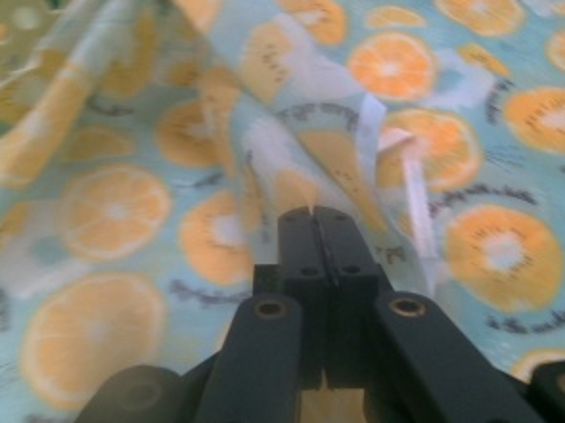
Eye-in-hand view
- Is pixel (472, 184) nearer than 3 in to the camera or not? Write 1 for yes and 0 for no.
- 0
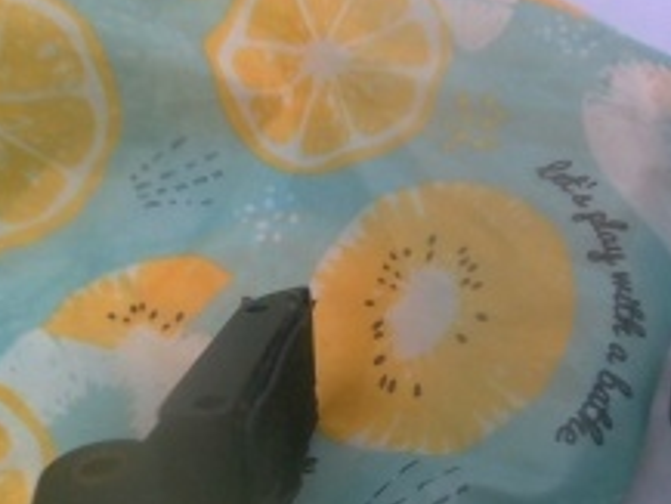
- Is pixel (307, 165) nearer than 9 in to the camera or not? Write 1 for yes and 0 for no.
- 1
